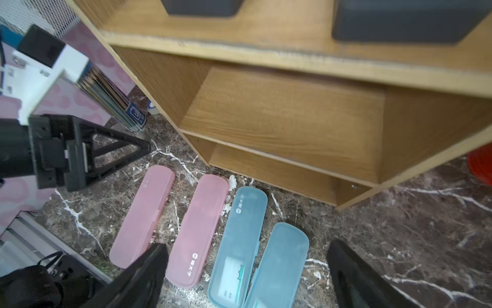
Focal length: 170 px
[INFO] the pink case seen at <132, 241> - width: 7.8 cm
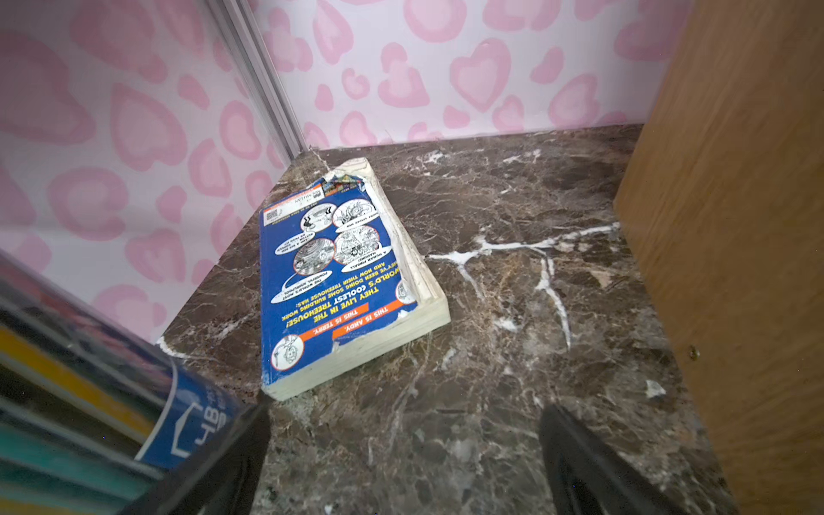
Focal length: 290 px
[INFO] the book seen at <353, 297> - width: 12.5 cm
